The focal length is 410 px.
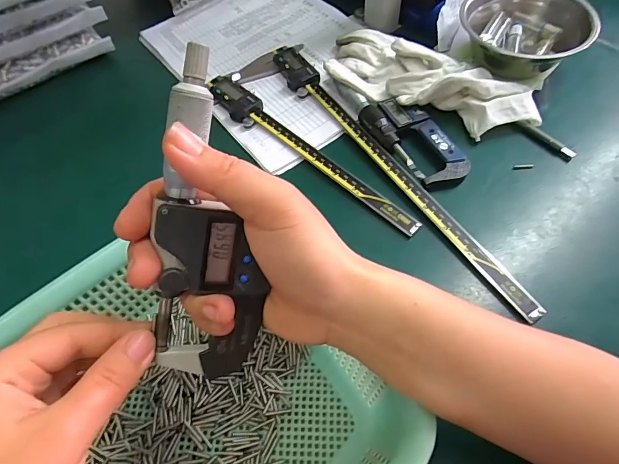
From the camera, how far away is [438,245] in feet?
1.109

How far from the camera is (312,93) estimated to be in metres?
0.432

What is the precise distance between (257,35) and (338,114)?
16.8cm

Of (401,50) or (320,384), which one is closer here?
(320,384)

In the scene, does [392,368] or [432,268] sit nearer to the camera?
[392,368]

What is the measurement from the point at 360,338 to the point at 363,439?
11.6 centimetres

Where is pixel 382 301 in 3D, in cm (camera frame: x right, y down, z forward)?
(3.3, 3.1, 18.4)

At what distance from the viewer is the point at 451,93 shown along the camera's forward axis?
1.296 ft

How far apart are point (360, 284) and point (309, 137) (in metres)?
0.256

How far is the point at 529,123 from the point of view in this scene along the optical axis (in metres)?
0.392

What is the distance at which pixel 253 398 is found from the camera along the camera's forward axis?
285 millimetres

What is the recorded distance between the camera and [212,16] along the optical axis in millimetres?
514

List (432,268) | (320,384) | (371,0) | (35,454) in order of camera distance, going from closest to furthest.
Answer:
(35,454), (320,384), (432,268), (371,0)

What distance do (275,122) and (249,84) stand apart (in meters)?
0.069

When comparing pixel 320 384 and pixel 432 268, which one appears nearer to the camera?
pixel 320 384

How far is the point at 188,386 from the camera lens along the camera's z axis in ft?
0.945

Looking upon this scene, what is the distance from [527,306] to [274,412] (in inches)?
7.90

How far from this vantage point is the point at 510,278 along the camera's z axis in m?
0.316

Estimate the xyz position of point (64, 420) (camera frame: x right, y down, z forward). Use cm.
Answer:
(-9.4, 7.2, 15.7)

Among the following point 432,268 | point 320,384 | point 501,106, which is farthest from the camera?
point 501,106

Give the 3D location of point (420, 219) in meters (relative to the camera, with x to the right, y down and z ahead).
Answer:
(0.095, -0.010, 0.349)

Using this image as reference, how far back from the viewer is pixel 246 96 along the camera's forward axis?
425 mm

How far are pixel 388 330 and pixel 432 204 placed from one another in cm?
19.5
